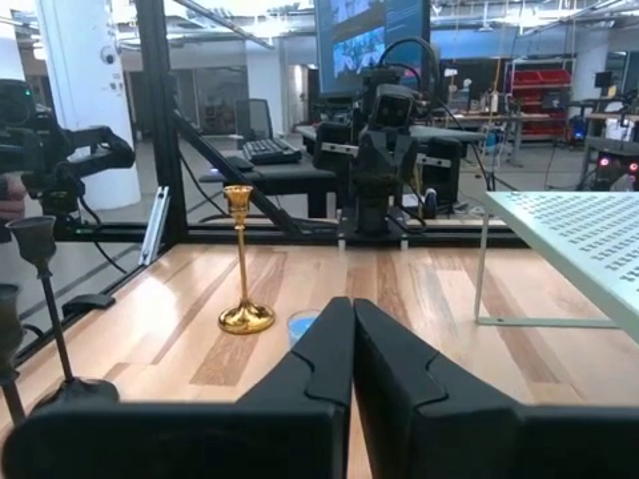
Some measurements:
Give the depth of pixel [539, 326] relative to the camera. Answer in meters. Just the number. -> 0.48
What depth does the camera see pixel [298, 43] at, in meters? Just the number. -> 3.84
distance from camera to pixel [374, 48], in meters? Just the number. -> 1.12
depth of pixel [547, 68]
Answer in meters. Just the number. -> 3.96
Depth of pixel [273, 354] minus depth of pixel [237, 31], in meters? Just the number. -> -3.30
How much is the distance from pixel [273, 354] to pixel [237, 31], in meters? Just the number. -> 3.88
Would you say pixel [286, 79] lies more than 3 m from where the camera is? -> Yes.
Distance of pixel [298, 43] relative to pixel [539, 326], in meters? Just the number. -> 3.85
